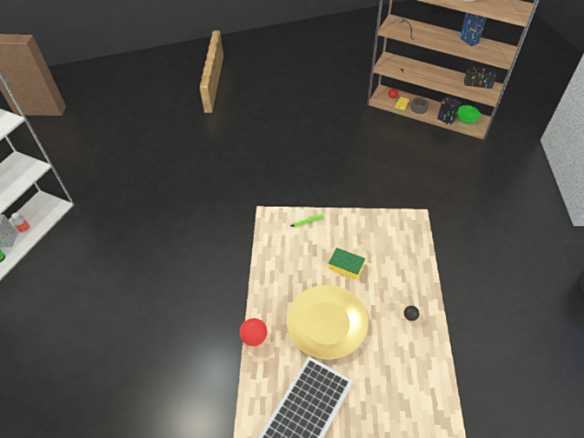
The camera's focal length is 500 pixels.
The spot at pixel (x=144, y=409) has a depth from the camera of 2.18m.
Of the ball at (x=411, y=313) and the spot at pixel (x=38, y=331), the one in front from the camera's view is the ball at (x=411, y=313).
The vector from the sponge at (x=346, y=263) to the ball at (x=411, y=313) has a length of 0.23m.
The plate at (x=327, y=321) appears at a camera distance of 1.37m.
